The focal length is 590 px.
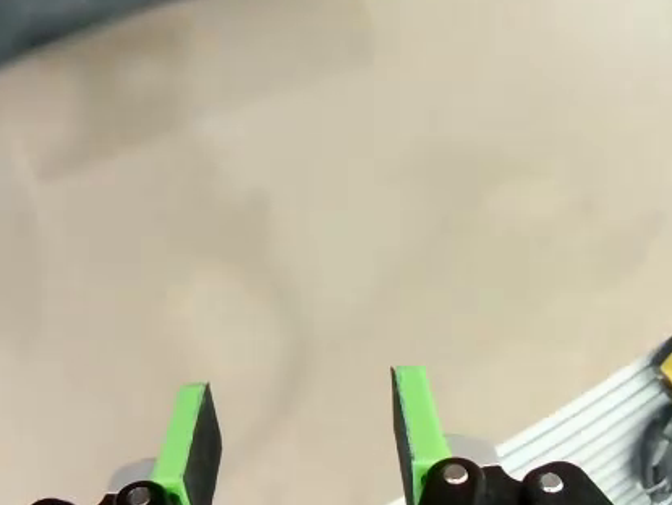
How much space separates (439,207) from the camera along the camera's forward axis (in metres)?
0.388

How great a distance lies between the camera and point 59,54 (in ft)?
0.951

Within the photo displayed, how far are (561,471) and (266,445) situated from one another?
318mm

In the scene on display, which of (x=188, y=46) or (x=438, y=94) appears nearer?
(x=188, y=46)

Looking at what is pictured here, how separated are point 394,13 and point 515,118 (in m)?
0.114

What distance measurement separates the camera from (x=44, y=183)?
304 millimetres

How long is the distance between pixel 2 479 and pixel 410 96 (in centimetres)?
37.5

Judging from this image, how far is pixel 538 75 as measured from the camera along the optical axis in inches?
15.30

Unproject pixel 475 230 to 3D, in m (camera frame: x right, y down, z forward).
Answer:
(0.097, -0.015, 0.401)

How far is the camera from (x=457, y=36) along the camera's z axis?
14.27 inches

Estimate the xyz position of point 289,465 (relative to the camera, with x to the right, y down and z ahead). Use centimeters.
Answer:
(-3.2, 15.2, 40.1)

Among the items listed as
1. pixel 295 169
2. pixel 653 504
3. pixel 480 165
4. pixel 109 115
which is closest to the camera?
pixel 109 115

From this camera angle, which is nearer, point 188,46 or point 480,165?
point 188,46

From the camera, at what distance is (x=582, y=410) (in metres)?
0.680

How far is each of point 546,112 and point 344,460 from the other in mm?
292

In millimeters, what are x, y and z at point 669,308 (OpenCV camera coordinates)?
(317, 53, 495)

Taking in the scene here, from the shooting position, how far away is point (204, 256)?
0.345 metres

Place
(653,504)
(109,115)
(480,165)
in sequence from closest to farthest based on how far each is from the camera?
1. (109,115)
2. (480,165)
3. (653,504)

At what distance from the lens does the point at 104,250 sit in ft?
1.066

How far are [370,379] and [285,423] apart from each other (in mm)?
66

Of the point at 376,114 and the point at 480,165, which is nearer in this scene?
the point at 376,114

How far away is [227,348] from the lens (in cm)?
36.4

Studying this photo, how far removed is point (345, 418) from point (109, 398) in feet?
0.537
